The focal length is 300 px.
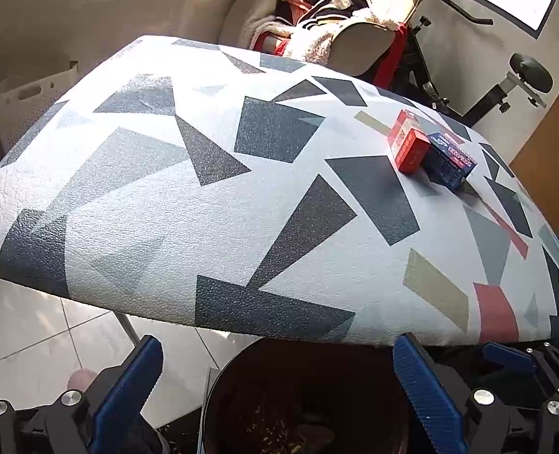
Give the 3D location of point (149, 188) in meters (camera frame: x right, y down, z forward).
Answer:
(-0.115, -0.036, 0.243)

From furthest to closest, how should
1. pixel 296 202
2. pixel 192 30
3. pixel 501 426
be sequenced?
pixel 192 30
pixel 296 202
pixel 501 426

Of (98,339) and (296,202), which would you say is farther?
(98,339)

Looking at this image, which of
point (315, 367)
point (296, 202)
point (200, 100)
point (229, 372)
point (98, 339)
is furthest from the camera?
point (98, 339)

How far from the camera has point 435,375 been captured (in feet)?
0.259

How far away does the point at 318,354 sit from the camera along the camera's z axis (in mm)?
380

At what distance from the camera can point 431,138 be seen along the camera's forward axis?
1.267 feet

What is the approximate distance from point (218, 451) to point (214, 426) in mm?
29

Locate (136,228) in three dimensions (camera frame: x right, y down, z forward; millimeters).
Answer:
(-111, 0, 213)

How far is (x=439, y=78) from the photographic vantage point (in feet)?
4.193

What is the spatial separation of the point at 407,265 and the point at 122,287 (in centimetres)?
24.3

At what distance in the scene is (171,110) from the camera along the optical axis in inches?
13.07

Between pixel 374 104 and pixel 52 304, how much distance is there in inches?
34.51

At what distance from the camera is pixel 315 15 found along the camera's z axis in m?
0.855

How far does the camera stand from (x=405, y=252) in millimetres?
271

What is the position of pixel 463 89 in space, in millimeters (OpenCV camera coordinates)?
(929, -721, 1175)

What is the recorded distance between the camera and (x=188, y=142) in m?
0.296

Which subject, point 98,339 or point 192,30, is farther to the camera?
point 192,30

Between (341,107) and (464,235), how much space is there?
27.8 cm

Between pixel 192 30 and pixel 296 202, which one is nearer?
pixel 296 202

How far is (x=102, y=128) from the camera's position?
0.283 meters

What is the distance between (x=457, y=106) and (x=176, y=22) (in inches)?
53.72

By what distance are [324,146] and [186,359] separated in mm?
543
